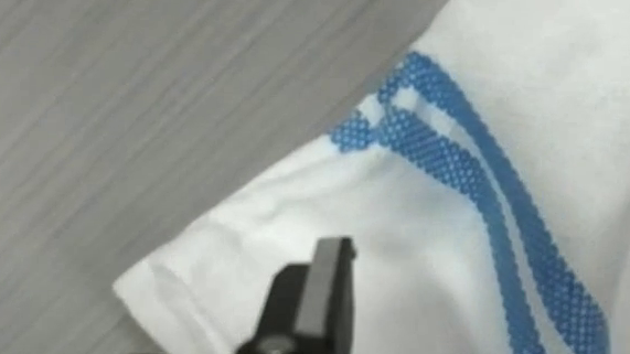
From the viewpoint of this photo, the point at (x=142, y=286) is 22.7 cm away.
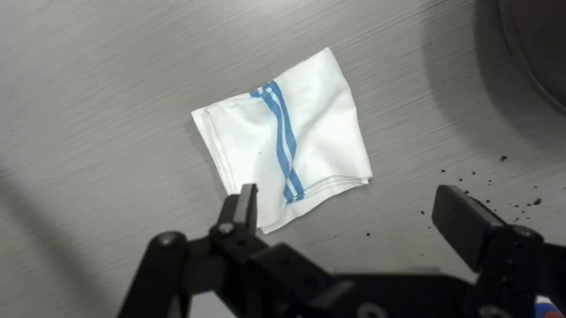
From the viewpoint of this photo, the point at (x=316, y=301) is 7.7 cm away.
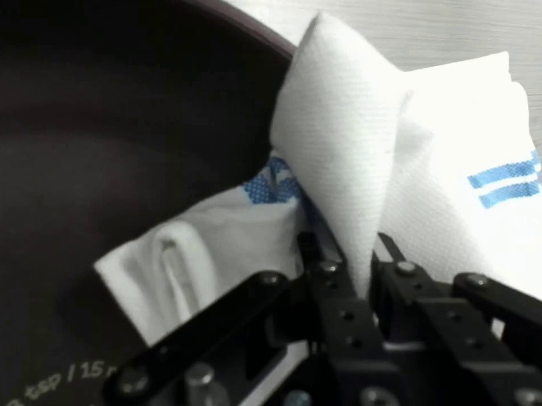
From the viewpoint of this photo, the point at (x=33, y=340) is 15.4 cm away.
